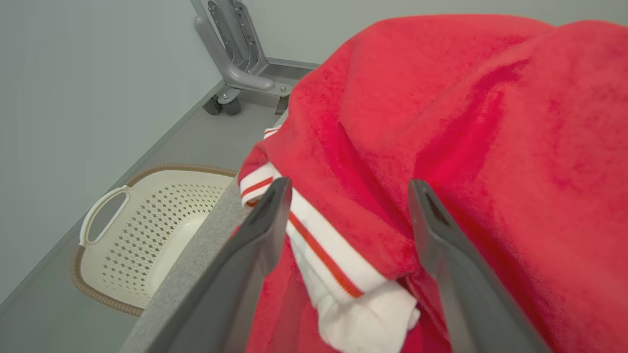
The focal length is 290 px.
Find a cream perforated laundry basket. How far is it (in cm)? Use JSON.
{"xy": [139, 234], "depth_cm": 53.7}
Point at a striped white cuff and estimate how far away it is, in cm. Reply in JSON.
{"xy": [340, 275], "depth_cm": 10.2}
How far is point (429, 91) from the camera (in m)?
0.136
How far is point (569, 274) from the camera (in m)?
0.081
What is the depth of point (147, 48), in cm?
60.1
